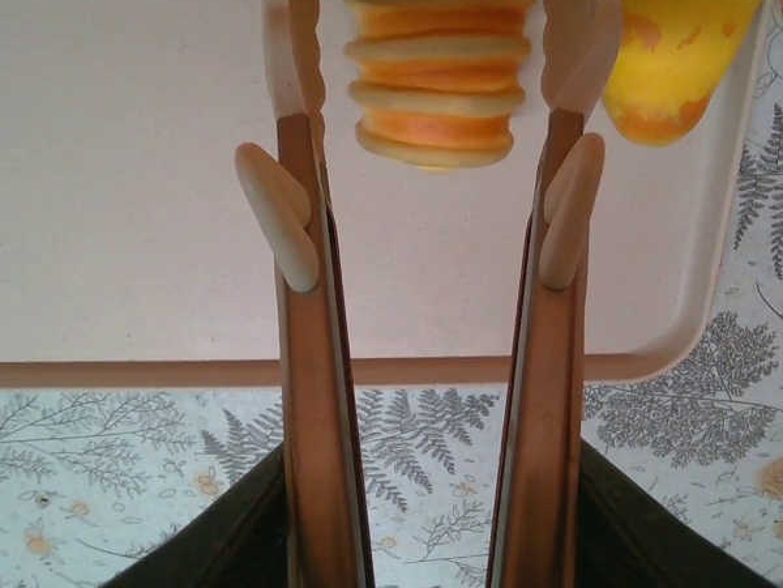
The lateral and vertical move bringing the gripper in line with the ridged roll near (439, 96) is 0.1 inches right and 2.1 inches up.
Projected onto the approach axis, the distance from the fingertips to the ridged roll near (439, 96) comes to 3.8 inches.
